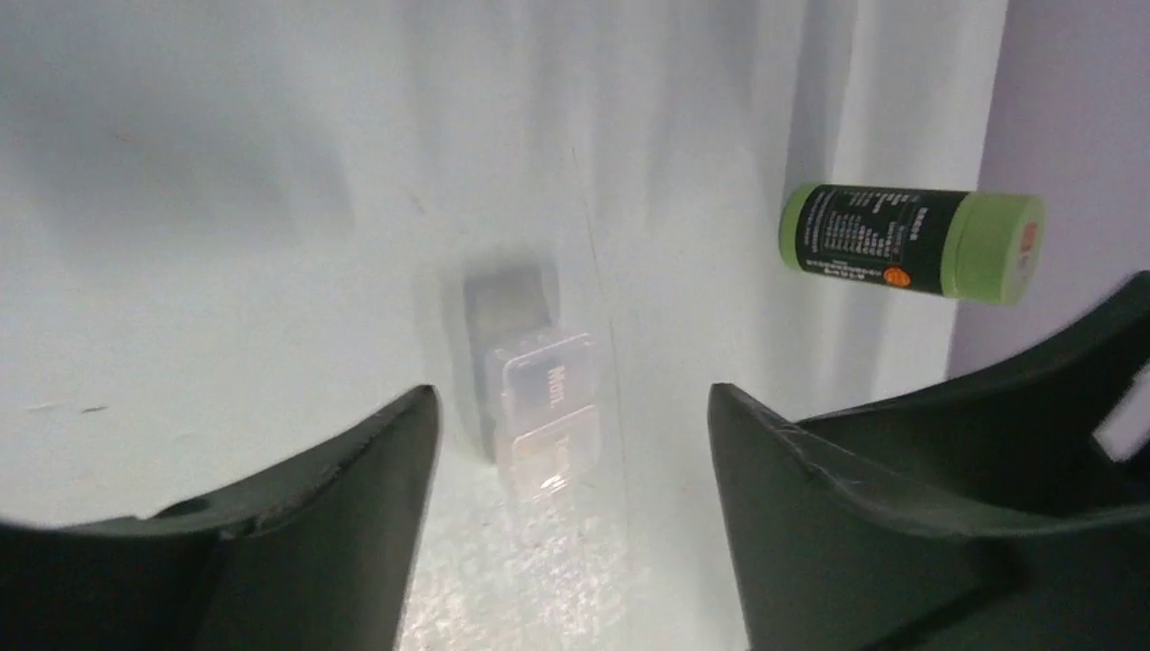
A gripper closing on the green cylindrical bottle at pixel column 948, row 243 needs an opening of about 4.6 cm.
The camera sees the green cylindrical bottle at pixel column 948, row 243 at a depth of 25.5 cm.
